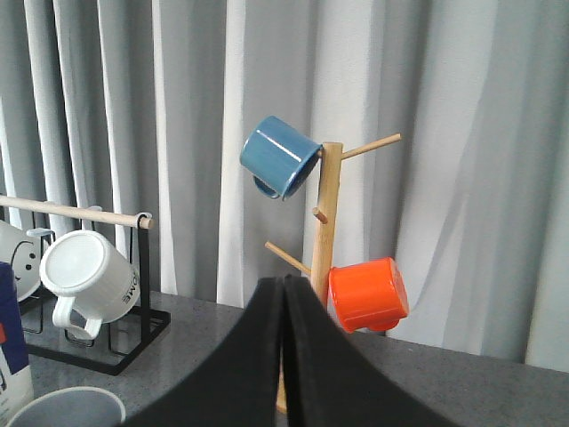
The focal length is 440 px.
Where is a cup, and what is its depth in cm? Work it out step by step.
Pixel: (279, 156)
Opposite edges: (246, 140), (305, 177)
Size in the image = √((305 − 246)² + (177 − 140)²) = 70 px
Physical size ≈ 7.6 cm
Depth = focal length × physical size / size in the image = 440 × 7.6 / 70 = 47.8 cm
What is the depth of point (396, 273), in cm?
48.7
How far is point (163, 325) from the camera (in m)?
0.628
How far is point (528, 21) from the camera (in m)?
0.501
